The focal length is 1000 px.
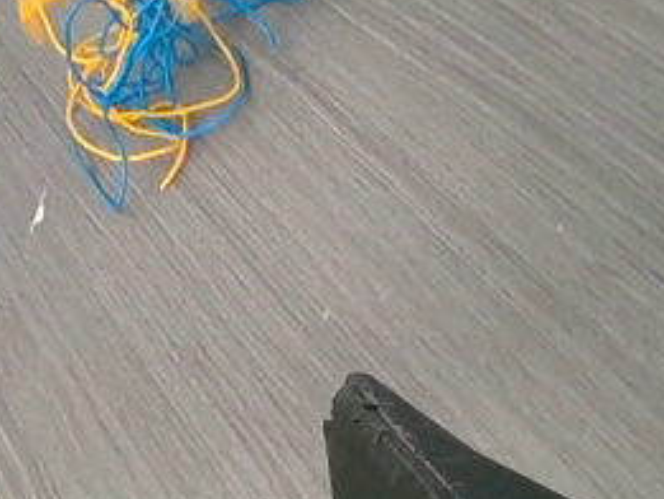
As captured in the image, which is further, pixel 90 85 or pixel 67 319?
pixel 90 85

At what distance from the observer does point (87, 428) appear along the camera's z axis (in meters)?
0.40

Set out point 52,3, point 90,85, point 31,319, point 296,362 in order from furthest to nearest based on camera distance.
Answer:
point 52,3
point 90,85
point 31,319
point 296,362

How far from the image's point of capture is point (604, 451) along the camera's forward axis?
1.015ft

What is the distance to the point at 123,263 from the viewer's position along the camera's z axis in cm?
42.2

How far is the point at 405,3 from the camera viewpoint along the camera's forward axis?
400 millimetres

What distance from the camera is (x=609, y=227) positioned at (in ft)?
1.09

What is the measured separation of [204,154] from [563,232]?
156 mm

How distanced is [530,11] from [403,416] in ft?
0.91

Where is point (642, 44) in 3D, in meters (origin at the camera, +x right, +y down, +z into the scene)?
(0.100, -0.067, 0.349)

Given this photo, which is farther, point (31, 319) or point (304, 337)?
point (31, 319)

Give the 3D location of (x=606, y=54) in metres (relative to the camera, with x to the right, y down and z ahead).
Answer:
(0.090, -0.065, 0.354)

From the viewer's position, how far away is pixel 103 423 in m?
0.40

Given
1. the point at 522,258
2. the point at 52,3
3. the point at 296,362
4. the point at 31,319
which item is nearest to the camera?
the point at 522,258

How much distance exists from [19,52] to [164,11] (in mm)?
123

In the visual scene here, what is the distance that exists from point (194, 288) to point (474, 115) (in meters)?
0.13

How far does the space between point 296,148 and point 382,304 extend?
0.08m

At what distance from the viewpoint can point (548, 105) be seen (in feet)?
1.17

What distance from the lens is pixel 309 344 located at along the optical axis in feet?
1.20

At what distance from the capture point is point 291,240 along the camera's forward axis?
1.266ft

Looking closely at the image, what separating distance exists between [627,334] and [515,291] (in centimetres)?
3.8

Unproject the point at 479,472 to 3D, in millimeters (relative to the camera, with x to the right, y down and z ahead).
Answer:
(15, 23, 105)

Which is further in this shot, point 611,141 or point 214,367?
point 214,367
